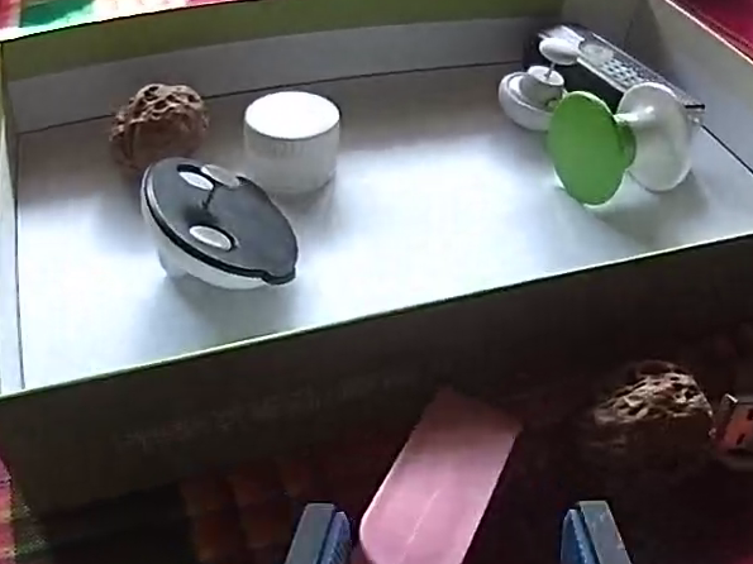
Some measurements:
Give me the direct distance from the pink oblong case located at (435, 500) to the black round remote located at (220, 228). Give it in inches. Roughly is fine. 3
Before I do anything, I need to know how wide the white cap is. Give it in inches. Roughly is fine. 1
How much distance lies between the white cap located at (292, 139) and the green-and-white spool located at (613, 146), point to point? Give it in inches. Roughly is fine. 3
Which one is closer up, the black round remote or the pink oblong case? pink oblong case
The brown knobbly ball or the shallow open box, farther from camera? brown knobbly ball
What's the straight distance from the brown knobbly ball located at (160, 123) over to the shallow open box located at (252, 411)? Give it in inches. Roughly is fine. 4
